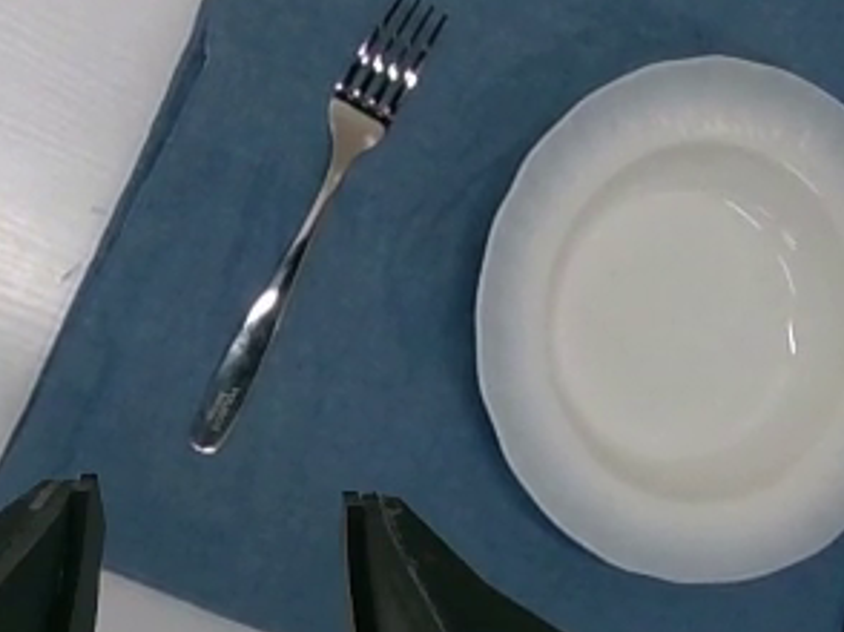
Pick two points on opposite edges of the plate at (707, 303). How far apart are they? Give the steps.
Physical size ≈ 20.6 cm
Edge pixels: (707, 58), (707, 581)
Size in the image = 581 - 58 = 523 px
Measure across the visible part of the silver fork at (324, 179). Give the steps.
Physical size ≈ 18.9 cm
Edge pixels: (192, 424), (420, 2)
Size in the image = √((420 - 192)² + (424 - 2)²) = 480 px
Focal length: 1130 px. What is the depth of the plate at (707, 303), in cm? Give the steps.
Distance = focal length · physical size / size in the image = 1130 · 20.6 / 523 = 44.5 cm
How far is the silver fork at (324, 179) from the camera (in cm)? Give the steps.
Distance = focal length · physical size / size in the image = 1130 · 18.9 / 480 = 44.5 cm
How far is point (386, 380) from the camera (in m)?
0.451
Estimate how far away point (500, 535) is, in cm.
46.4
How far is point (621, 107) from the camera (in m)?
0.433
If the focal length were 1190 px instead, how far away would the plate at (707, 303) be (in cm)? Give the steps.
Distance = focal length · physical size / size in the image = 1190 · 20.6 / 523 = 46.9 cm
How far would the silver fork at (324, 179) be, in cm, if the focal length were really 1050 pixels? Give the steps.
Distance = focal length · physical size / size in the image = 1050 · 18.9 / 480 = 41.3 cm
